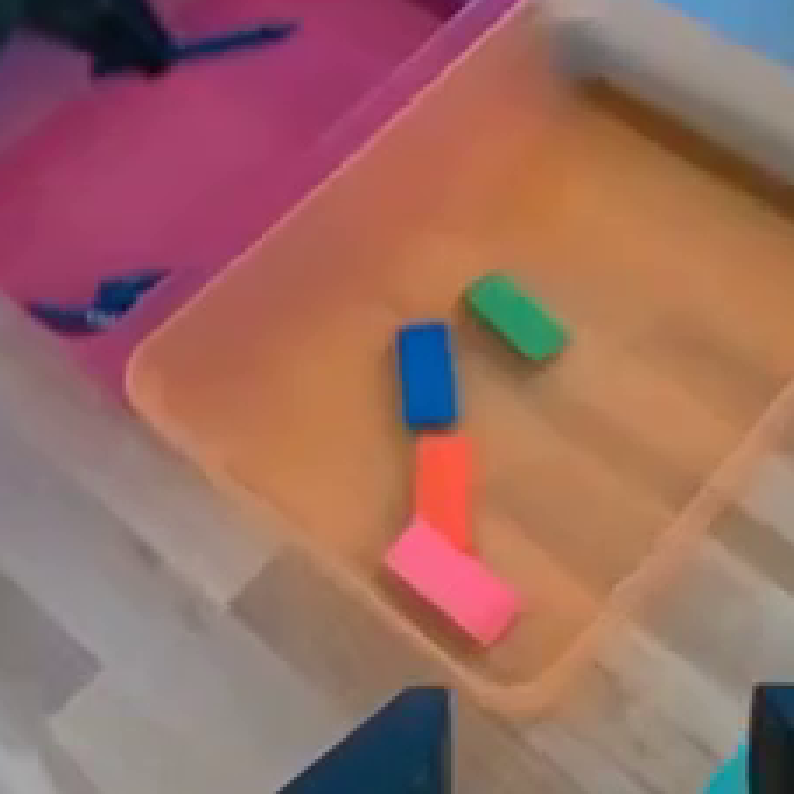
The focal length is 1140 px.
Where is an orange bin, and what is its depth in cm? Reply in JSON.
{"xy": [620, 166], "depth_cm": 49.6}
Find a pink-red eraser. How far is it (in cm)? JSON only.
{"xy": [428, 564], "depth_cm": 41.0}
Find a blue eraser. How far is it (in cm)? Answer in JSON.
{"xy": [428, 344], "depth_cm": 45.5}
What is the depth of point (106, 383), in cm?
46.6
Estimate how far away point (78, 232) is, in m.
0.502
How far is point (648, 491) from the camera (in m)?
0.431
